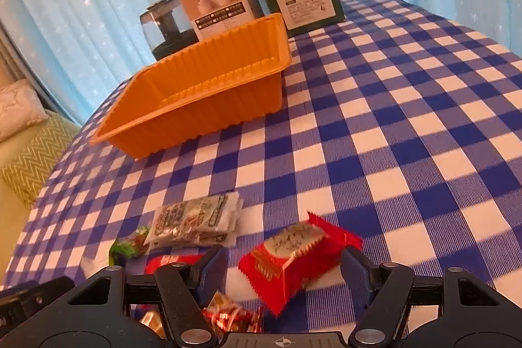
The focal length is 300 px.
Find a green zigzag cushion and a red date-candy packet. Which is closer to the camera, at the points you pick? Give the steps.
Green zigzag cushion: at (29, 171), depth ≈ 93.1 cm
Red date-candy packet: at (291, 259), depth ≈ 15.9 cm
Depths: 15.9 < 93.1
Answer: red date-candy packet
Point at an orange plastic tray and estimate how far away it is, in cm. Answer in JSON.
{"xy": [236, 65], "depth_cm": 45.5}
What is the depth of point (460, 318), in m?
0.06
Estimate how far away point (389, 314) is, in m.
0.06
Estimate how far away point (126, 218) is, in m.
0.29
